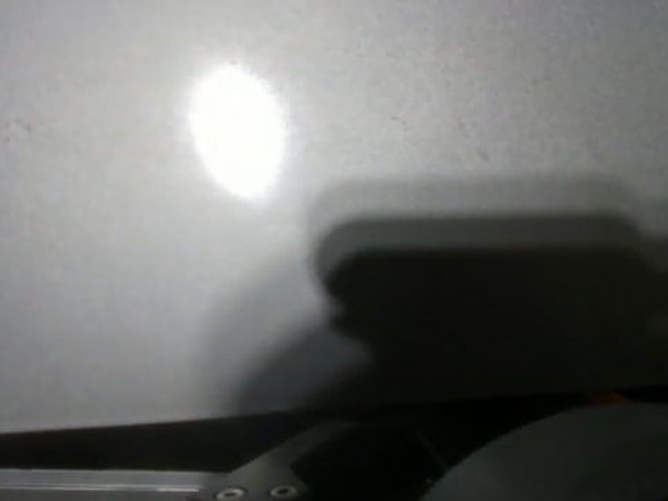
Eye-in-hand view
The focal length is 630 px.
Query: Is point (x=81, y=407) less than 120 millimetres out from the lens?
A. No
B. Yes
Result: A.
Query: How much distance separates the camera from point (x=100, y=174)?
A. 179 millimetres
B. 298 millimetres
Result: A.
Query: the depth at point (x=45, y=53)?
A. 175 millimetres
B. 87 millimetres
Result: A.
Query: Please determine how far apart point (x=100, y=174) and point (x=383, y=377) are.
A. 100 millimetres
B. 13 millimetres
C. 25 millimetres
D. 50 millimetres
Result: A.
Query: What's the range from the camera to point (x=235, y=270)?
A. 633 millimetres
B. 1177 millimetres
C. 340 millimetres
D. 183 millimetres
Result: D.
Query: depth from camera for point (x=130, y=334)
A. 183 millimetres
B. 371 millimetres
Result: A.
